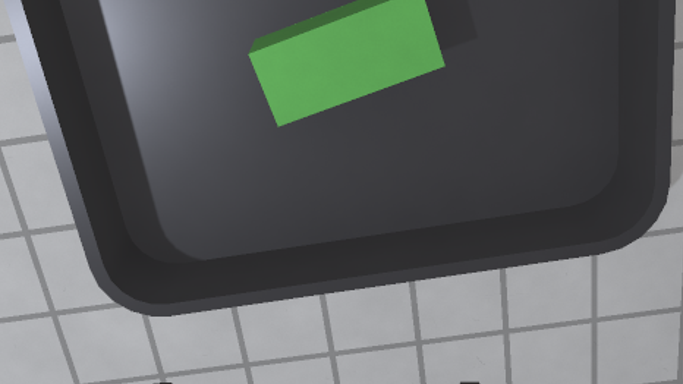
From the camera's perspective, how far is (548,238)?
37.1 centimetres

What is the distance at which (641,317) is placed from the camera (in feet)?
1.425

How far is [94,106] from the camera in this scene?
1.223ft

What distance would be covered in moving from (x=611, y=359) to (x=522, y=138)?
161mm

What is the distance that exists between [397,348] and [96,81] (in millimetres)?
232

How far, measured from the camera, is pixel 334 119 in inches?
14.94

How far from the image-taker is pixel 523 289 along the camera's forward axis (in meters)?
0.425

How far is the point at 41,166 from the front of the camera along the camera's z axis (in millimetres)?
387

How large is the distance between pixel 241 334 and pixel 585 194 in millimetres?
216

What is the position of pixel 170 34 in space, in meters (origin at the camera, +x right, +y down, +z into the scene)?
(-0.086, -0.079, 0.360)

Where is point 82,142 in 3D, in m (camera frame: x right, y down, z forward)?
(-0.129, -0.024, 0.354)

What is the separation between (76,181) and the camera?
0.340 meters

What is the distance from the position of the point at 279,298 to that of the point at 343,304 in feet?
0.223

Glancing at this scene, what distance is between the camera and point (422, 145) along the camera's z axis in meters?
0.387
